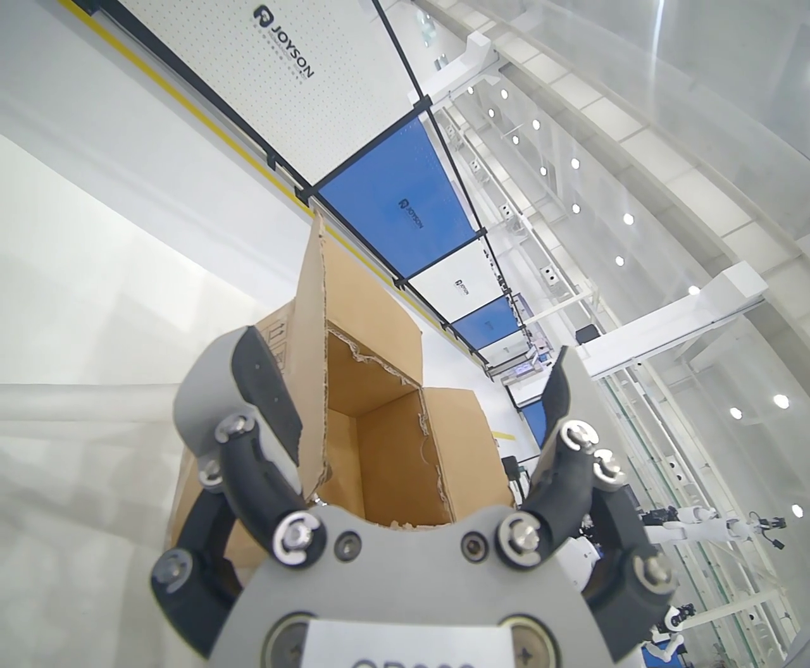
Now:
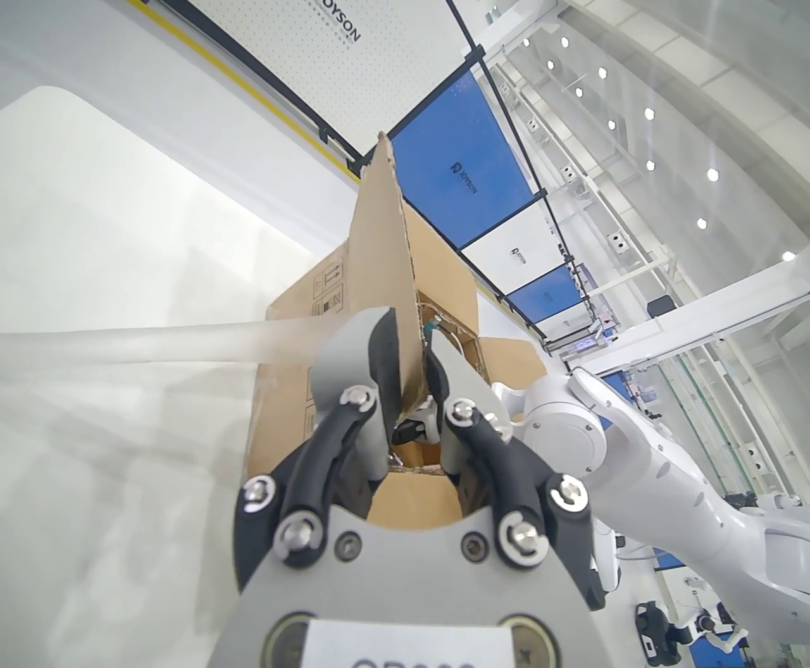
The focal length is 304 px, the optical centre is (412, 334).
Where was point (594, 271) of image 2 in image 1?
[530, 300]
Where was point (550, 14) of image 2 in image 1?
[492, 67]
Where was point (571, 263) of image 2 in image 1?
[508, 294]
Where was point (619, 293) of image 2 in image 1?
[552, 321]
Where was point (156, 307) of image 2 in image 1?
[82, 368]
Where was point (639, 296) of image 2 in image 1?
[569, 325]
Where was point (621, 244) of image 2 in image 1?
[552, 277]
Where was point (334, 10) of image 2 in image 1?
[288, 46]
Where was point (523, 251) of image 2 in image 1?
[466, 283]
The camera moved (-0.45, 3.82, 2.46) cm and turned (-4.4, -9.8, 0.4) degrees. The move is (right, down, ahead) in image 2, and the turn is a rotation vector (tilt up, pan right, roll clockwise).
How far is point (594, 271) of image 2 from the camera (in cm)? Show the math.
Same point in image 1: (530, 300)
Lens distortion: small
With the camera's turn undone = (530, 300) rotated by (4.4, 9.8, -0.4) degrees = (596, 271)
Shift in x = 596 - 594 = 2 px, too small to triangulate
Estimated depth ~ 703.8 cm
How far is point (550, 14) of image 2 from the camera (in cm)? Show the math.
Same point in image 1: (492, 67)
Lens distortion: too large to triangulate
Estimated depth ~ 630.5 cm
